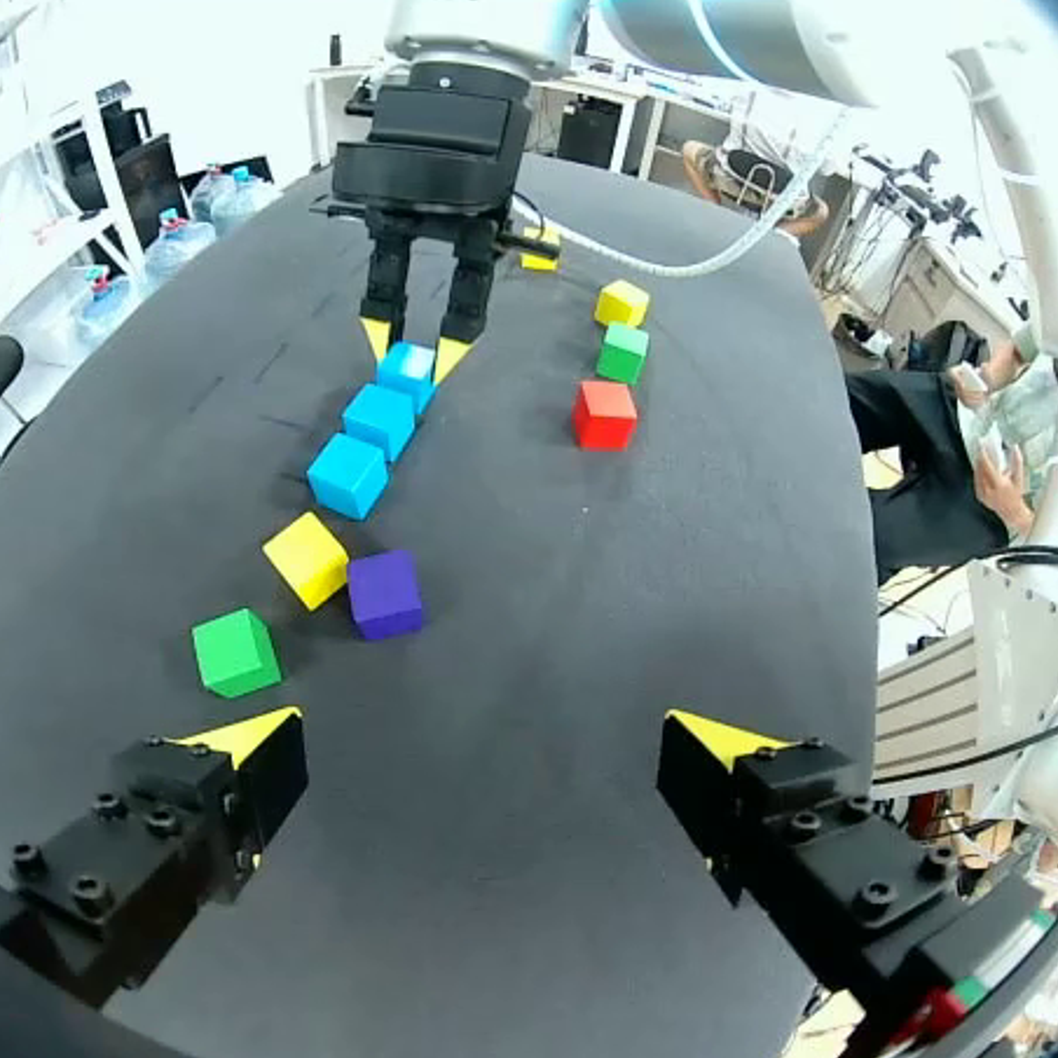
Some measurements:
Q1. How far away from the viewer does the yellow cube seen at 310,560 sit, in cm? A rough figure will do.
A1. 22 cm

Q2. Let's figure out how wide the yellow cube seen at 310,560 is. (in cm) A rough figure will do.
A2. 4 cm

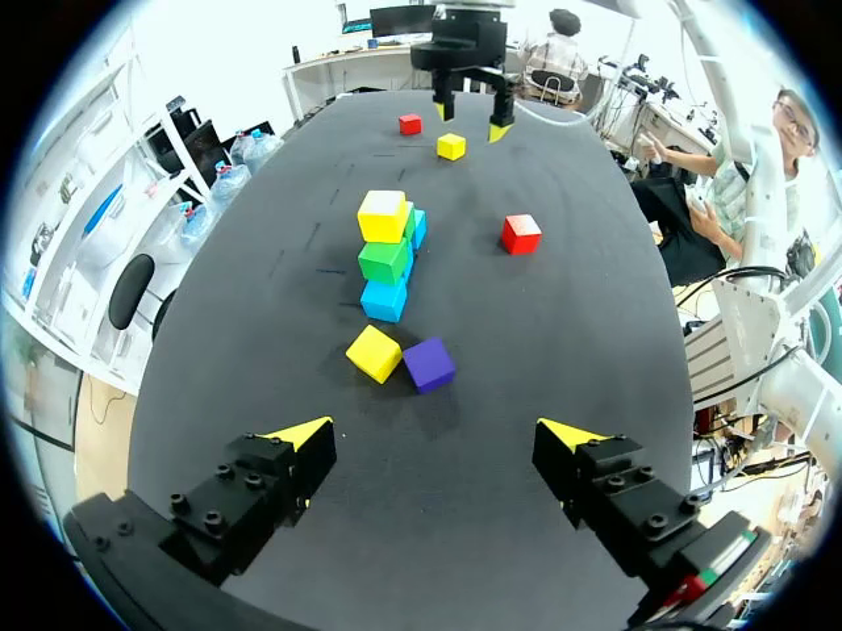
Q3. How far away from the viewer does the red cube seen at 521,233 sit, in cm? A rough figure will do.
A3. 26 cm

